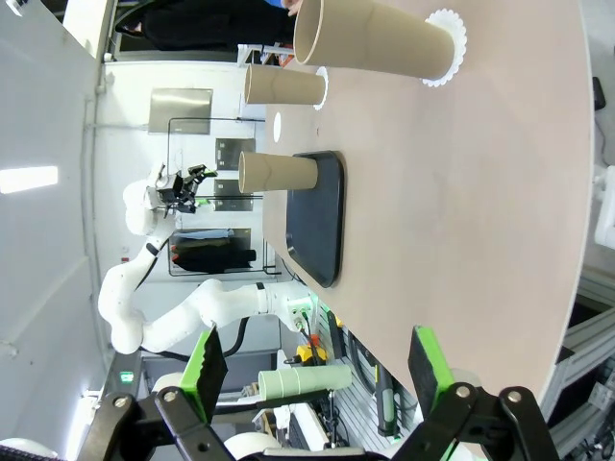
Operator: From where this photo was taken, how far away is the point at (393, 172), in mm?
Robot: I'd say 454 mm.
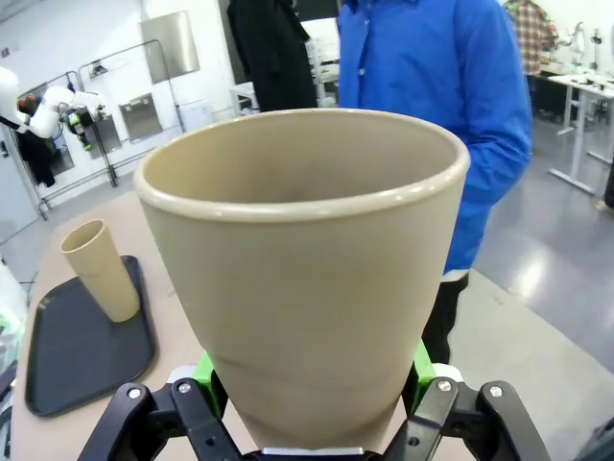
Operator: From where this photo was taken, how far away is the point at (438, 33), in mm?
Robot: I'd say 438 mm.
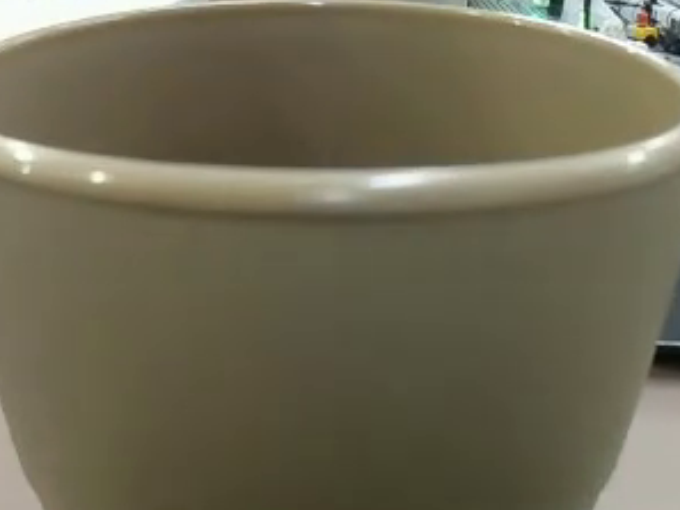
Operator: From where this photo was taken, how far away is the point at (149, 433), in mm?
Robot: I'd say 60 mm.
